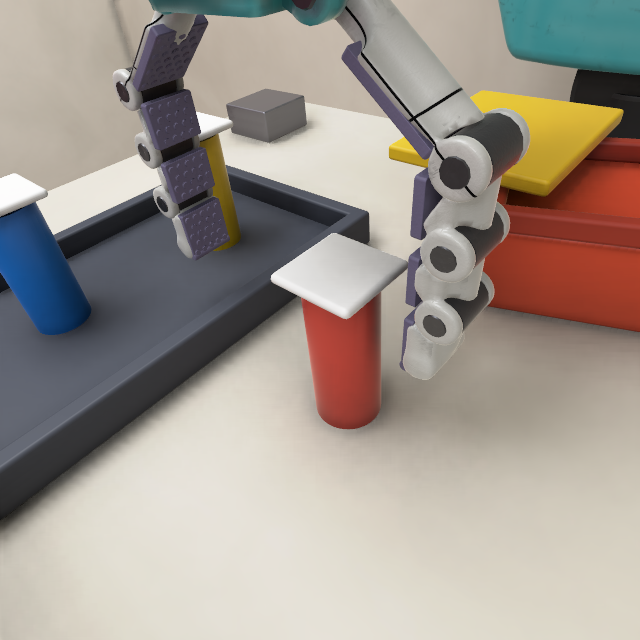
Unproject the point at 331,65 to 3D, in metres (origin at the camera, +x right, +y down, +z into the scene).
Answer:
(0.032, -0.706, 1.310)

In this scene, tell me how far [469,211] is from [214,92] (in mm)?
1822

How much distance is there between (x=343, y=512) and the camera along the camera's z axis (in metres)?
0.17

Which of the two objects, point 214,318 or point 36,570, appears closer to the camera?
point 36,570

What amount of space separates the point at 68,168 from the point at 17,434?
204.9 centimetres

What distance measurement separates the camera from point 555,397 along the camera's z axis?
197mm

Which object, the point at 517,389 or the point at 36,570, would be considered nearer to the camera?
the point at 36,570

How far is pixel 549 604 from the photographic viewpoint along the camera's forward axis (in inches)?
5.56

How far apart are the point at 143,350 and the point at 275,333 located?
64 mm

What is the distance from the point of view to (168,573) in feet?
0.52

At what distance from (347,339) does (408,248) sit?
0.477 feet

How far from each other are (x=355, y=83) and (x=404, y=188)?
1.09 meters

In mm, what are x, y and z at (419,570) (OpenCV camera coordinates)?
(32, 80, 151)

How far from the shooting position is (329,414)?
7.53 inches

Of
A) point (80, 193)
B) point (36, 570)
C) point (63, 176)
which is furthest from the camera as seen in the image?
point (63, 176)

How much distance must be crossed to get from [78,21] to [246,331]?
2054 millimetres

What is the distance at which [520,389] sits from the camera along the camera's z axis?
0.662ft

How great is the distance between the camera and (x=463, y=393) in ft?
0.67

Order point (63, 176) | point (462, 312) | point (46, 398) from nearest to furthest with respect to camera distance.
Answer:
point (462, 312)
point (46, 398)
point (63, 176)

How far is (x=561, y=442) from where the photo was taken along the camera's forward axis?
7.14 inches

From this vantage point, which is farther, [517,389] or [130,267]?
[130,267]

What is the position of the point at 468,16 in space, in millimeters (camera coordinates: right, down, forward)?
(318, -650, 1012)

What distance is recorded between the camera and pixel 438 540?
0.16 m
